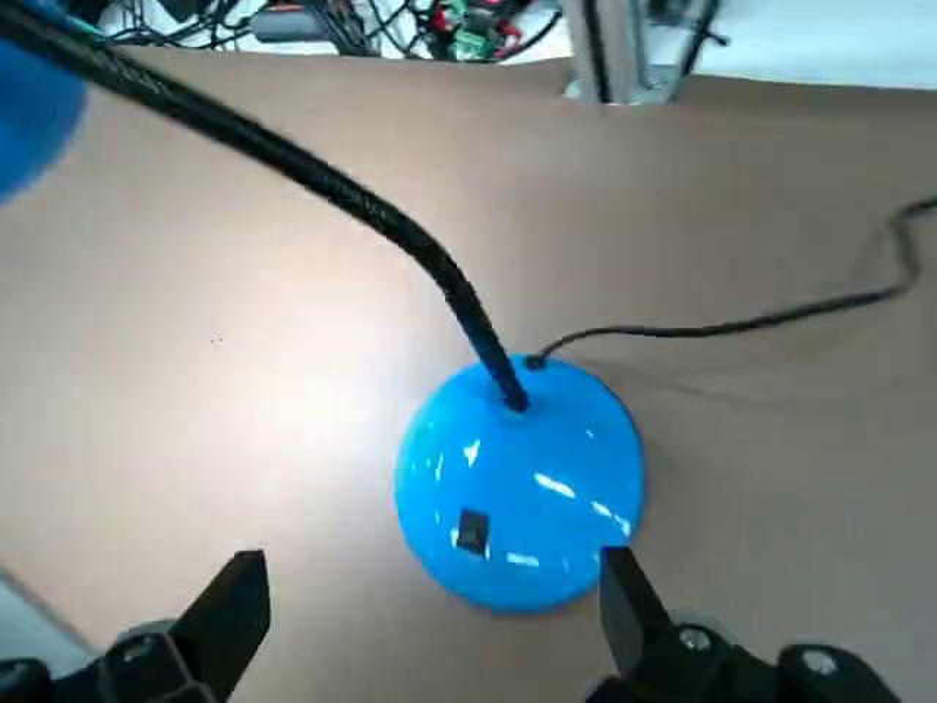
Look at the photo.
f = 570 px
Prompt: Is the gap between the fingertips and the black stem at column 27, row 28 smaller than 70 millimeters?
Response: no

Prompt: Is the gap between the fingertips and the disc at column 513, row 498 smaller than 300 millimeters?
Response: yes

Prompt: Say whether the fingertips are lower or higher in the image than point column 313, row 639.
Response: higher

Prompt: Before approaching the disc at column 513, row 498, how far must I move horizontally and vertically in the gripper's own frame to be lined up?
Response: 30 millimeters right and 36 millimeters down

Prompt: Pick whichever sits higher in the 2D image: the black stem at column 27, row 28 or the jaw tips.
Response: the black stem at column 27, row 28

